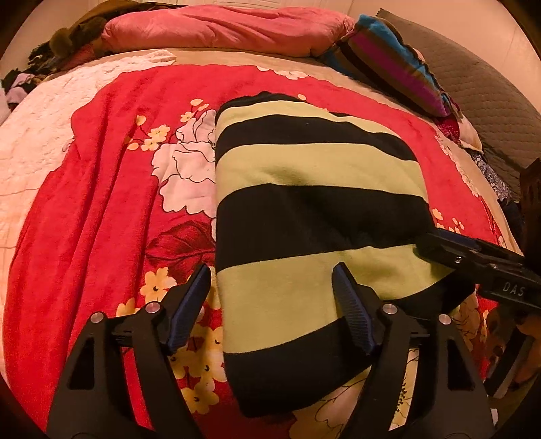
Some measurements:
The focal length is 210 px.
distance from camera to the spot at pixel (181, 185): 17.1 centimetres.
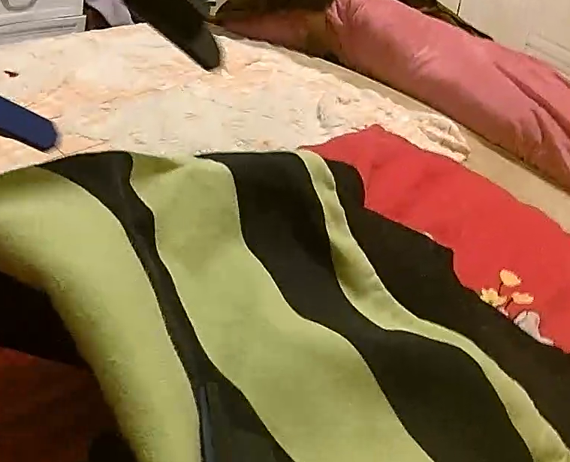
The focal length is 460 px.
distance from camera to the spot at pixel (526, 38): 205.2 centimetres.
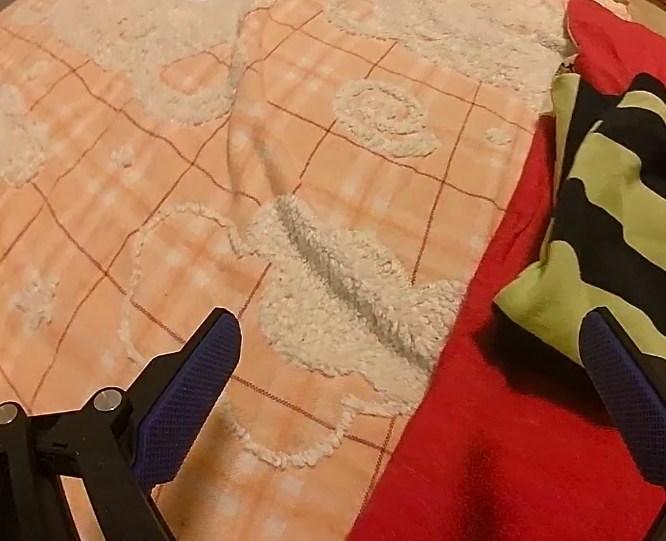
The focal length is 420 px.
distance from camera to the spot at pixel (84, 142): 22.4 centimetres.
